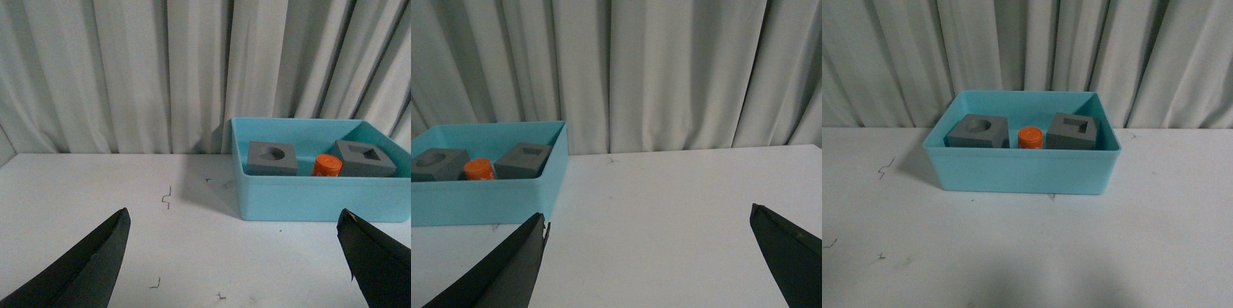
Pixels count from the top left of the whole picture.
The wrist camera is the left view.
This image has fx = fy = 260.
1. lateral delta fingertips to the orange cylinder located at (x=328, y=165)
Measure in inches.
right: 8.1 in
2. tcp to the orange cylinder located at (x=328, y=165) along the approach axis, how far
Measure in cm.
30.1 cm
